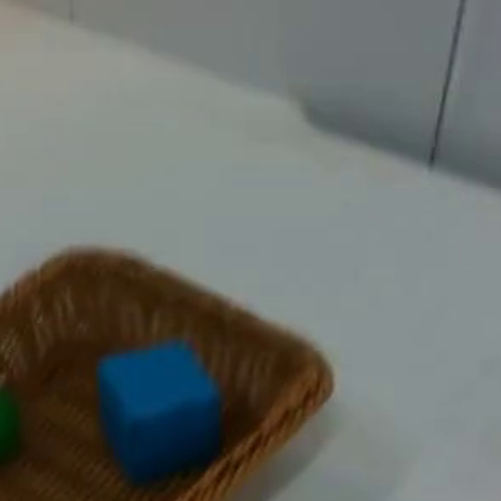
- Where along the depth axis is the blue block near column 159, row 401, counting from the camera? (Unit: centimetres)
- About 51.7 cm
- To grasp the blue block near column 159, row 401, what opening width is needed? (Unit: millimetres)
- About 64 mm
